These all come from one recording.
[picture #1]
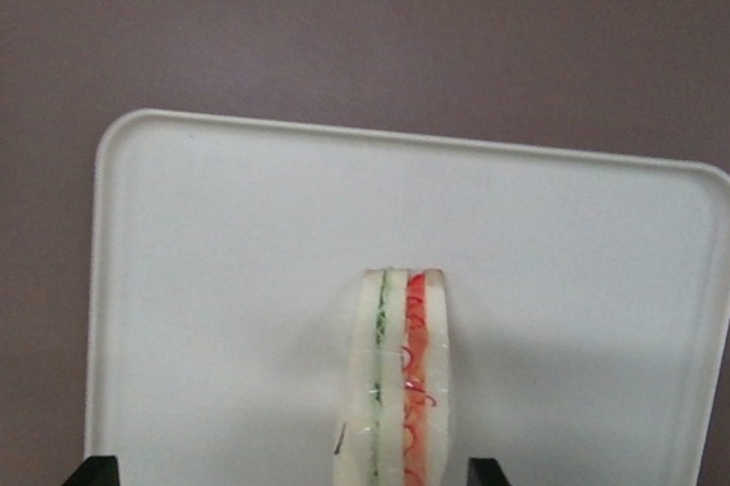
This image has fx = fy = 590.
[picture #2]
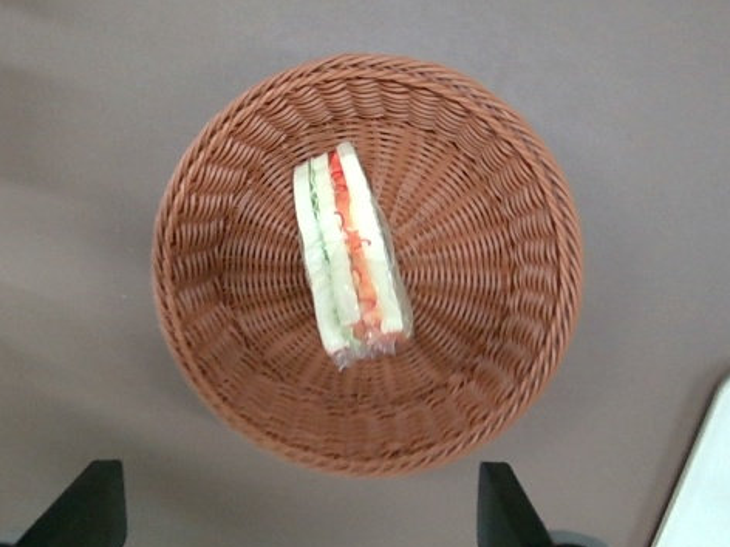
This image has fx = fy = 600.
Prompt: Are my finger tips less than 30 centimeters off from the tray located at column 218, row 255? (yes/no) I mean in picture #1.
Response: yes

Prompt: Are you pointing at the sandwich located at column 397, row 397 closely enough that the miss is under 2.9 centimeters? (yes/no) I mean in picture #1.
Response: no

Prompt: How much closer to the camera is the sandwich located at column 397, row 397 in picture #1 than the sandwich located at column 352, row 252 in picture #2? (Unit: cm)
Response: 5.5 centimeters

